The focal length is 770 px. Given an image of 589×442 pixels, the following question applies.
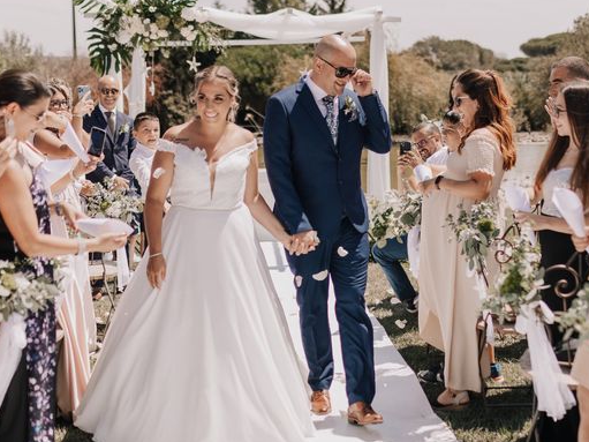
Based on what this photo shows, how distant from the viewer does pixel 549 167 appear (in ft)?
15.0

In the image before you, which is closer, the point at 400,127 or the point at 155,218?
the point at 155,218

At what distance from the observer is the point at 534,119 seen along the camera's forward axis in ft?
128

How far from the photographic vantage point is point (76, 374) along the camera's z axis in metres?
4.80

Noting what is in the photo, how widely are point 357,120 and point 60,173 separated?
1.88m

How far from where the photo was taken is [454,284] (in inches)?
204

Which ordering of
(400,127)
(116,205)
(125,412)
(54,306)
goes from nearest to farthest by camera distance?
(54,306) < (125,412) < (116,205) < (400,127)

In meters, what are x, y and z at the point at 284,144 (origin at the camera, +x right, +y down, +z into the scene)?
(-0.06, -0.47, 4.72)

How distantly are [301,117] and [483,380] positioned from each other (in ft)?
6.78

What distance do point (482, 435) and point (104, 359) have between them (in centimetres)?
230

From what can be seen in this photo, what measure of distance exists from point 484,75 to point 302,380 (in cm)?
226

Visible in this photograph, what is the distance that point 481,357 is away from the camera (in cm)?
510

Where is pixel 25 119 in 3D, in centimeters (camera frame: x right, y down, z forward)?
(-122, -46, 346)

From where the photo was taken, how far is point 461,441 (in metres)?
4.57

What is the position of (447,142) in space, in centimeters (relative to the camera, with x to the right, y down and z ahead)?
(103, -53, 523)

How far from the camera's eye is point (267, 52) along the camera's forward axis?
136 feet

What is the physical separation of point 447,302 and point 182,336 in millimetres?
1884

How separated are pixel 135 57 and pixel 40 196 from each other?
6977 millimetres

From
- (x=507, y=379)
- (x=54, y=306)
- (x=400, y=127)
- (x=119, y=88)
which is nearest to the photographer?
(x=54, y=306)

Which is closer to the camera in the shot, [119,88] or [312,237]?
[312,237]

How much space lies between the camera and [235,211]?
4473mm

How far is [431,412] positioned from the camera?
198 inches

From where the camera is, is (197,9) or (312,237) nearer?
(312,237)
